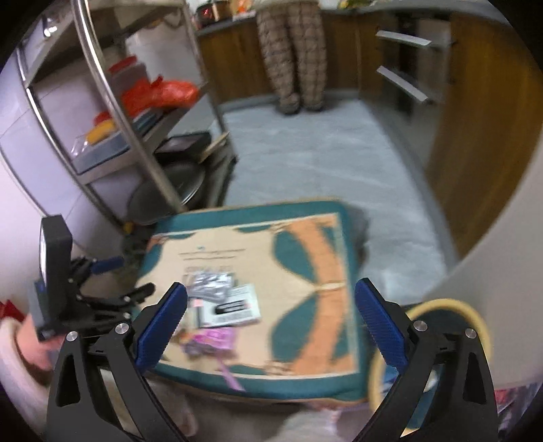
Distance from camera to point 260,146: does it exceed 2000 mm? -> No
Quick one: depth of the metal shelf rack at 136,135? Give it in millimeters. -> 363 mm from the camera.
